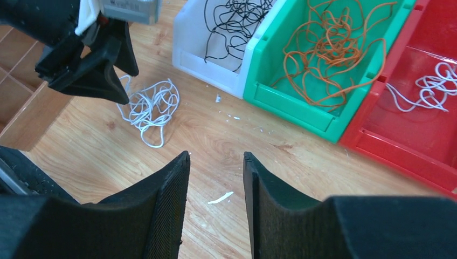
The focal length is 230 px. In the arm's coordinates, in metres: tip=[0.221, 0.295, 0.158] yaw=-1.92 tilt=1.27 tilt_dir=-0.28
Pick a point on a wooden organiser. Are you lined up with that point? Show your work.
Wooden organiser: pixel (32, 103)
Where the gripper would land if lowered vertically: (248, 189)
Error right in the image ≈ -0.324 m
Error up in the image ≈ 0.130 m
Image right, in the arm's axes = (cos(yaw), sin(yaw)) = (cos(-1.92), sin(-1.92)) = (-0.342, -0.940)
Image up, in the arm's axes = (-sin(yaw), cos(yaw)) = (0.940, -0.342)
Move = error right × image right + error up × image up = -0.324 × (-0.342, -0.940) + 0.130 × (0.940, -0.342) = (0.233, 0.260) m
Target = tip + move = (0.221, 0.295) + (0.233, 0.260) = (0.454, 0.555) m
Length of the move = √(0.233² + 0.260²) = 0.349 m
Lined up (within 0.02 m)? 0.349 ≥ 0.02, so no
